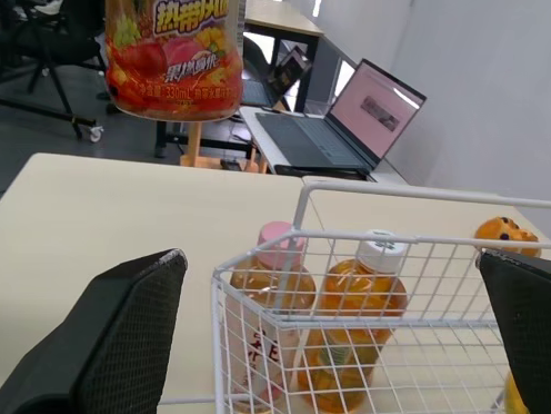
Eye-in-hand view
[request] The surface at (399, 121) is how far from the camera?
1. 153.0 cm 2. 107.0 cm
[reply] 2
[request] Give the depth of the surface at (550, 322) relative to the camera.
1. 7.2 cm 2. 30.3 cm 3. 3.5 cm 4. 14.8 cm
[reply] 1
[request] What's the depth of the surface at (234, 77) in this frame?
1. 18.8 cm 2. 10.4 cm 3. 61.8 cm 4. 34.1 cm
[reply] 1
[request] Which object lies further away from the lens, the surface at (206, 66) or the surface at (107, 285)?
1. the surface at (206, 66) 2. the surface at (107, 285)
[reply] 1
[request] Tell me how far into the scene the surface at (336, 364) sits, measured from the camera.
1. 58.3 cm 2. 29.5 cm
[reply] 2
[request] does the surface at (231, 28) exceed 12 cm in distance from the camera
1. Yes 2. No
[reply] 1
[request] How far from the surface at (231, 28) is the surface at (399, 121)?
1. 95.7 cm 2. 186.3 cm
[reply] 1
